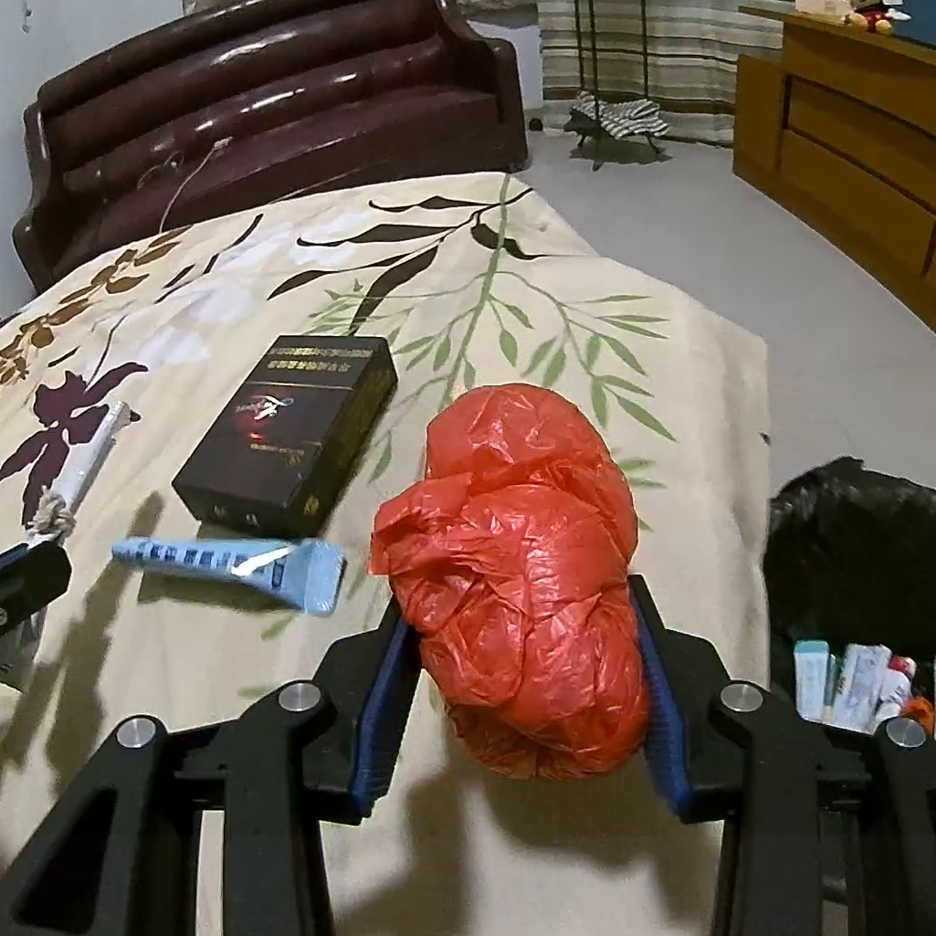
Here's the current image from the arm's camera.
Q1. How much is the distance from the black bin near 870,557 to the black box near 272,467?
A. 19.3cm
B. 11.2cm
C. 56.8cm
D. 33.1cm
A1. D. 33.1cm

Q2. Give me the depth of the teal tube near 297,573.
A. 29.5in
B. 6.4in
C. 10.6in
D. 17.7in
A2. B. 6.4in

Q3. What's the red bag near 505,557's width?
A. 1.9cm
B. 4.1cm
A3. B. 4.1cm

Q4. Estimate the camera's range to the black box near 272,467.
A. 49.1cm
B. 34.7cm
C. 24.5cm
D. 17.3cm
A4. D. 17.3cm

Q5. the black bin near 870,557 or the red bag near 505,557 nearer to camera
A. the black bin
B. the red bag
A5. B. the red bag

